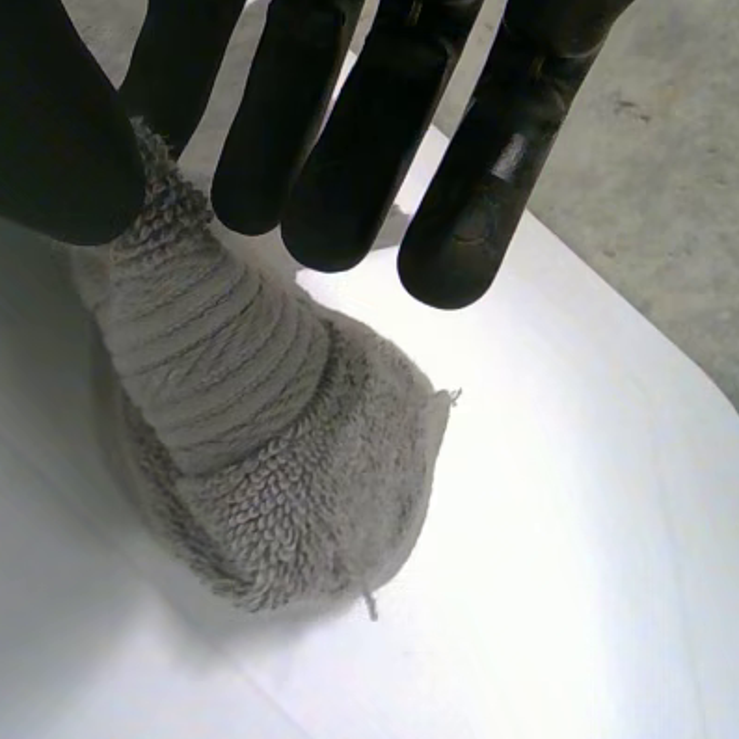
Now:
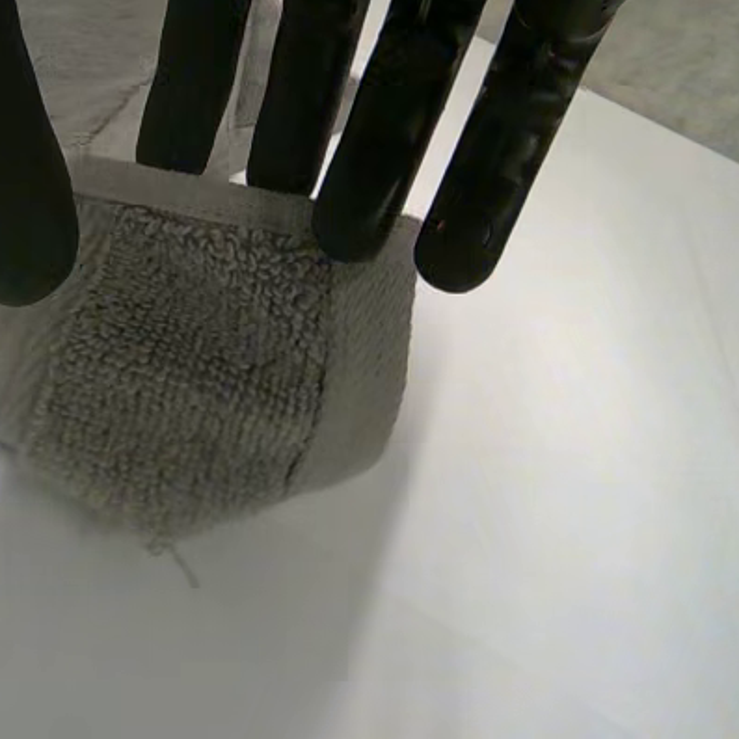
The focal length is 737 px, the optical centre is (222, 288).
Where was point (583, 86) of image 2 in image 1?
[569, 246]
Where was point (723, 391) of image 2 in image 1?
[672, 610]
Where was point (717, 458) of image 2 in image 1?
[665, 687]
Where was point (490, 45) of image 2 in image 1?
hidden
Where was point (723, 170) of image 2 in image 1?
[676, 362]
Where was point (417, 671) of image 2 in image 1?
out of view
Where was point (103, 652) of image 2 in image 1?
out of view
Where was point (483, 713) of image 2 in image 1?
out of view
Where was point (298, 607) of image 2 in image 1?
out of view
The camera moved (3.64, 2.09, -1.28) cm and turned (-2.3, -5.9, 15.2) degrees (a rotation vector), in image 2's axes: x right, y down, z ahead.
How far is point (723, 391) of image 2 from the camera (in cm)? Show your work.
In image 1: (672, 610)
Lens distortion: small
With the camera's turn undone = (672, 610) rotated by (2.3, 5.9, -15.2) degrees = (847, 452)
Disparity in x = 847 − 723 = 124 px
Pixels from centre = 847 − 222 = 625 px
Depth = (focal length × move right − pixels from centre × move ahead) ÷ disparity = (737 × 3.64 − 625 × (-1.28)) ÷ 124 = (2682.68 − (-800)) ÷ 124 = 3482.68 ÷ 124 = 28.1 cm
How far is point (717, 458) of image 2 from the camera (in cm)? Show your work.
In image 1: (665, 687)
Lens distortion: small
With the camera's turn undone = (665, 687) rotated by (2.3, 5.9, -15.2) degrees = (859, 532)
Disparity in x = 859 − 717 = 142 px
Pixels from centre = 859 − 222 = 637 px
Depth = (focal length × move right − pixels from centre × move ahead) ÷ disparity = (737 × 3.64 − 637 × (-1.28)) ÷ 142 = (2682.68 − (-815.36)) ÷ 142 = 3498.04 ÷ 142 = 24.6 cm
